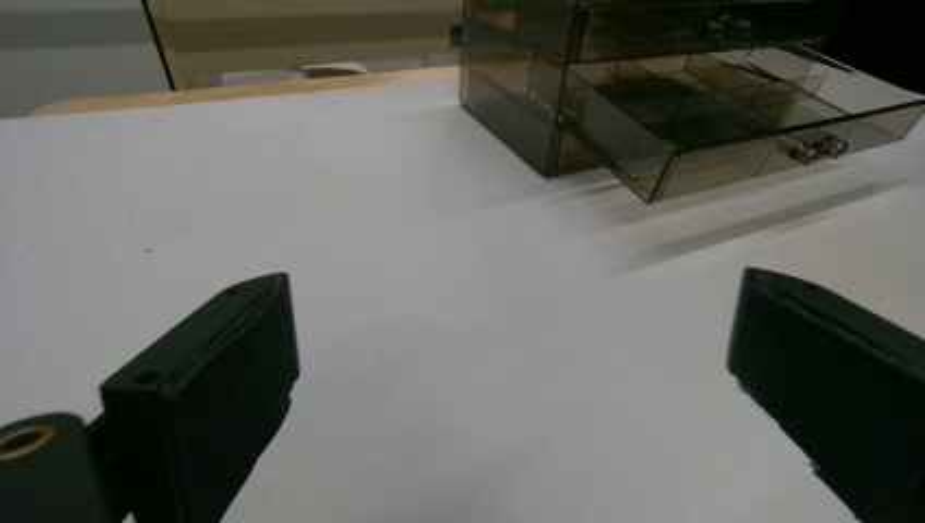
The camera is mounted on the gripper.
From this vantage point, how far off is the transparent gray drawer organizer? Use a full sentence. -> Seen from the camera, the transparent gray drawer organizer lies at a depth of 12.3 inches.
